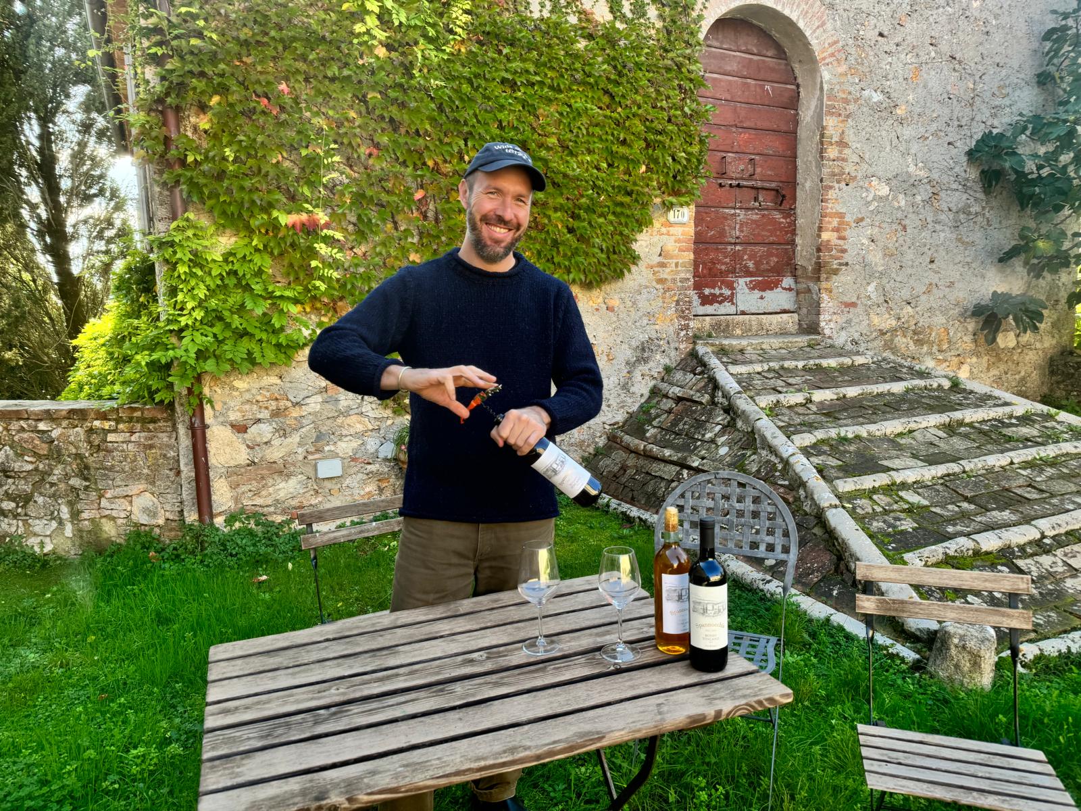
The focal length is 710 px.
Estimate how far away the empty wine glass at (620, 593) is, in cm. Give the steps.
Opposite edges: (619, 545), (619, 665)
Real size ≈ 30.4 cm
Size in pixels = 665 - 545 = 120 px
Depth = focal length * real size / size in pixels = 710 * 30.4 / 120 = 179.9 cm
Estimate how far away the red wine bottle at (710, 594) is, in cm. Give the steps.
Opposite edges: (707, 516), (709, 672)
Real size ≈ 36.5 cm
Size in pixels = sqrt((709 - 707)^2 + (672 - 516)^2) = 156 px
Depth = focal length * real size / size in pixels = 710 * 36.5 / 156 = 166.1 cm
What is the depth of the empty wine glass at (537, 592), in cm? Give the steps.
Opposite edges: (539, 540), (536, 655)
Real size ≈ 29.4 cm
Size in pixels = sqrt((539 - 536)^2 + (655 - 540)^2) = 115 px
Depth = focal length * real size / size in pixels = 710 * 29.4 / 115 = 181.5 cm
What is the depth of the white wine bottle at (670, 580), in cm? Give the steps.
Opposite edges: (672, 506), (672, 654)
Real size ≈ 36.7 cm
Size in pixels = 654 - 506 = 148 px
Depth = focal length * real size / size in pixels = 710 * 36.7 / 148 = 176.1 cm
